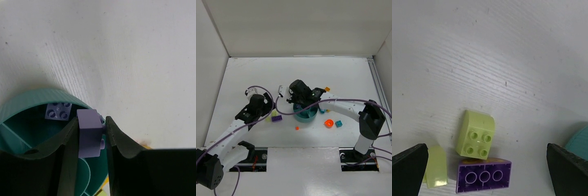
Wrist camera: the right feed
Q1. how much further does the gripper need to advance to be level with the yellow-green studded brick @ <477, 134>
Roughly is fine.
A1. Around 4 cm forward.

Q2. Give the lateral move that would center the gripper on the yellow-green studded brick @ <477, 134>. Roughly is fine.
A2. Close to 1 cm left.

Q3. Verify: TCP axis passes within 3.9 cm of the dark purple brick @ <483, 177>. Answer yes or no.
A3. no

